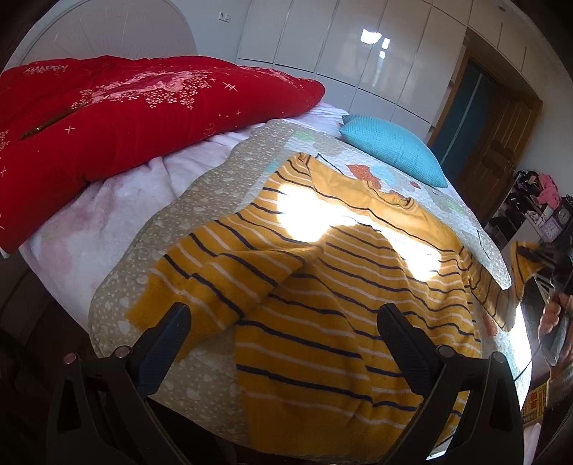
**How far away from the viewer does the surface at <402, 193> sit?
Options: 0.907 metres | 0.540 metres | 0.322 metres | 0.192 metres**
0.540 metres

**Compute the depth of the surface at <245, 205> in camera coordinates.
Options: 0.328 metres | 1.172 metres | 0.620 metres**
0.328 metres

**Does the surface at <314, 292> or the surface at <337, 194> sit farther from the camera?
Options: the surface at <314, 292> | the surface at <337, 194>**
the surface at <337, 194>

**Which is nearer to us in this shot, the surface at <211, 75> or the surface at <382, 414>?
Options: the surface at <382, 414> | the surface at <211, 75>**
the surface at <382, 414>

